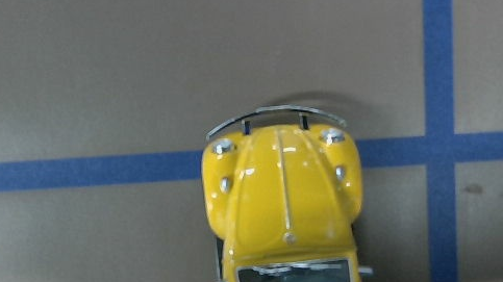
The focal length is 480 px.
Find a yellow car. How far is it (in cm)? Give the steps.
Location: (281, 183)
Edge pixels: (222, 254), (355, 247)
Size in pixels = √((355 - 222)² + (254 - 247)²) = 133 px
Physical size ≈ 3.6 cm
Distance = focal length · physical size / size in pixels = 480 · 3.6 / 133 = 13.0 cm
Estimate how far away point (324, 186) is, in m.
0.136
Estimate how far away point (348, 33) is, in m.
0.164
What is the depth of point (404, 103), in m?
0.167
